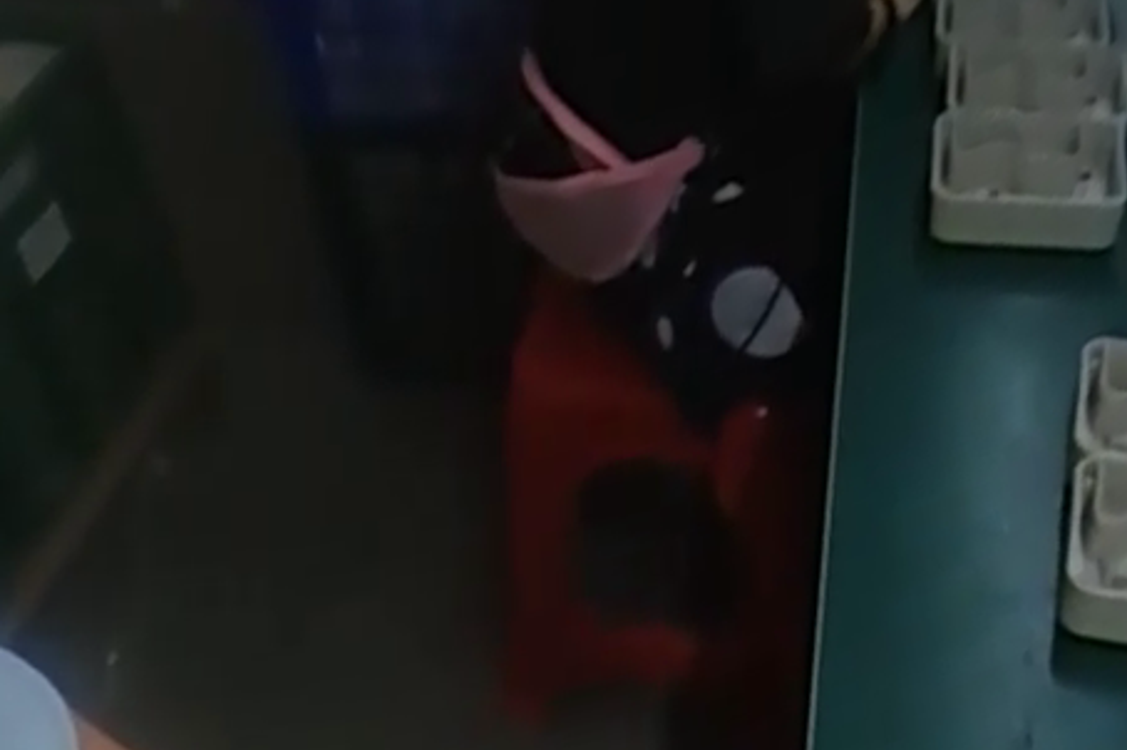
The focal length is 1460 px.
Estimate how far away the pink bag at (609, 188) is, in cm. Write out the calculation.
Endpoints: (521, 62), (702, 158)
True size ≈ 16.3 cm
Size in pixels = √((702 − 521)² + (158 − 62)²) = 205 px
Distance from the camera = focal length × true size / size in pixels = 1460 × 16.3 / 205 = 116.1 cm
